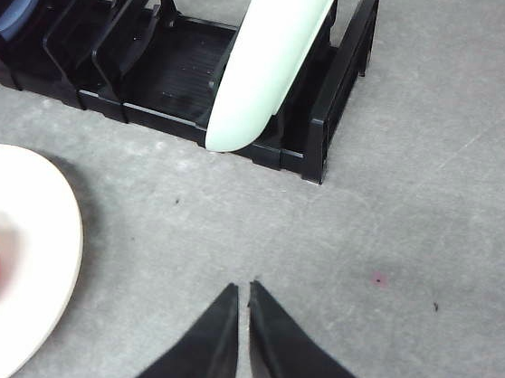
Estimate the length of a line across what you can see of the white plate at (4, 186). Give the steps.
True size ≈ 17.1 cm
Edge pixels: (14, 146), (14, 372)
Apparent size = 372 - 146 = 226 px
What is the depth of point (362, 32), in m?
0.264
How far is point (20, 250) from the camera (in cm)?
31.7
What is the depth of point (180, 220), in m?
0.311
